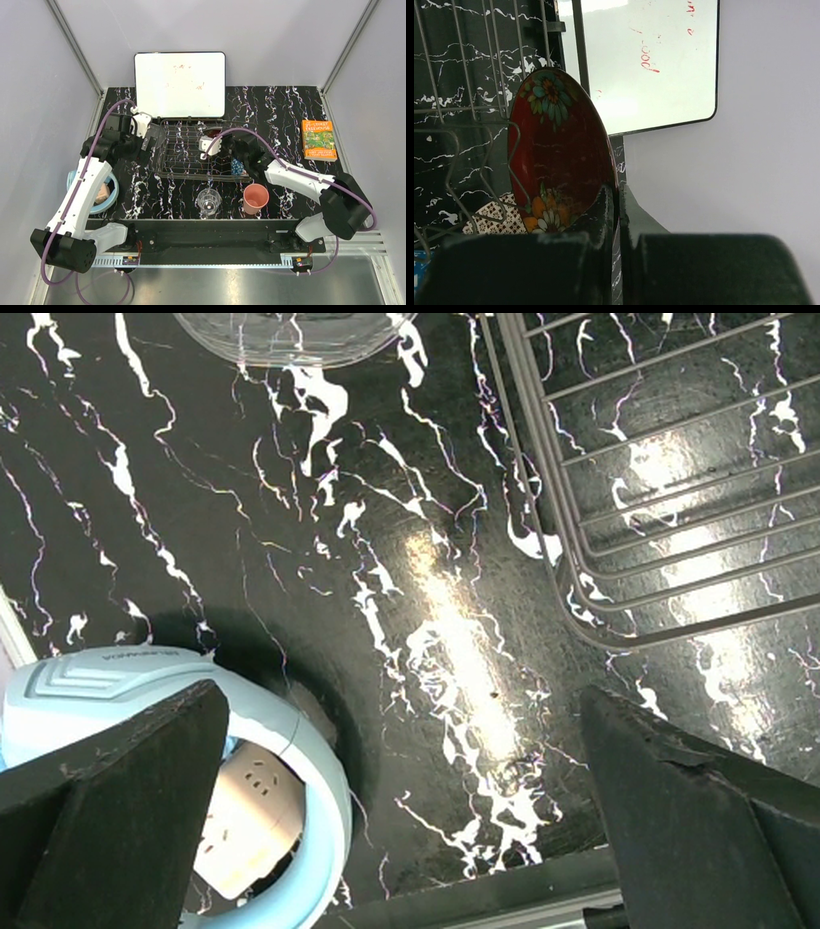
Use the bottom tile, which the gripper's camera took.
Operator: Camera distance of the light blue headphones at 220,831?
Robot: ~33.1 cm.
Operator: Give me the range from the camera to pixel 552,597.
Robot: ~32.8 cm.
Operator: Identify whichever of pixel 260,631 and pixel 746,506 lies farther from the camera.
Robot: Pixel 260,631.
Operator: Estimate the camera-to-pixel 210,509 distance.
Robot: ~35.0 cm.
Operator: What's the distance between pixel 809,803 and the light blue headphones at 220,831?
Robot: ~30.7 cm.
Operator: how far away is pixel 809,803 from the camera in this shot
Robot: ~7.9 cm.
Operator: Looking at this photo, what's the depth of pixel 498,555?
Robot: ~32.8 cm.
